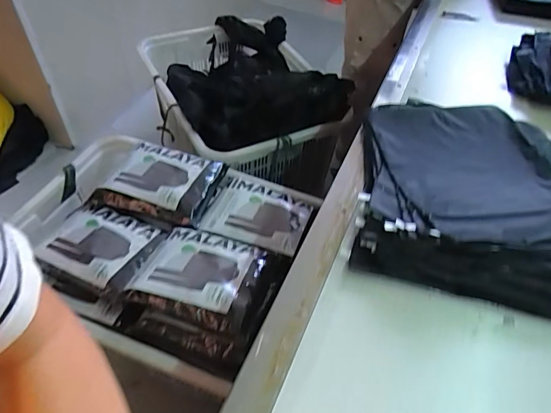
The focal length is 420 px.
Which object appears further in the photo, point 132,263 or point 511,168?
point 132,263

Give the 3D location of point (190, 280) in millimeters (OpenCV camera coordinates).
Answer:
(-180, 159, 906)

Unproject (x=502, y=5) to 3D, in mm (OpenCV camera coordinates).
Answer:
(651, -577, 1160)

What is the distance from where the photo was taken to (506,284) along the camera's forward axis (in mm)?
524

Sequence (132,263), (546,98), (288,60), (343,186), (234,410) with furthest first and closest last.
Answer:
(288,60), (132,263), (546,98), (343,186), (234,410)

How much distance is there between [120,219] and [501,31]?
1.129 m

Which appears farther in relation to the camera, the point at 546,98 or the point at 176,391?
the point at 176,391

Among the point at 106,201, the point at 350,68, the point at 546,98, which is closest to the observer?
the point at 546,98

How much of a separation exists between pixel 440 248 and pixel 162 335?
654mm

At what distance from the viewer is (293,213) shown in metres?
1.125

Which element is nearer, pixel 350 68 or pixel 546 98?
pixel 546 98

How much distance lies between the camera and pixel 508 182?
66.4cm

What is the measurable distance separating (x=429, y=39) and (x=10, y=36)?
1263mm

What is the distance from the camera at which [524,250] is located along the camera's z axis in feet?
1.730

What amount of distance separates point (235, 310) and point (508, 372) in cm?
55.3

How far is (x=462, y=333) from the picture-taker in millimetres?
502

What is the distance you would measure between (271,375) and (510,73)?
2.766 ft

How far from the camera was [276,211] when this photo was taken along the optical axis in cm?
112.9

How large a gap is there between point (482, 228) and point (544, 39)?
614 mm

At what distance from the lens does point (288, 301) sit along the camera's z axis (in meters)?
0.528

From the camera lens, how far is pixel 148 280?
0.912m

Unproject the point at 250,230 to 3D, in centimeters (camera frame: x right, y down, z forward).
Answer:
(-6.3, 5.9, 106.0)

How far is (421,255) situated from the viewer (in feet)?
1.746
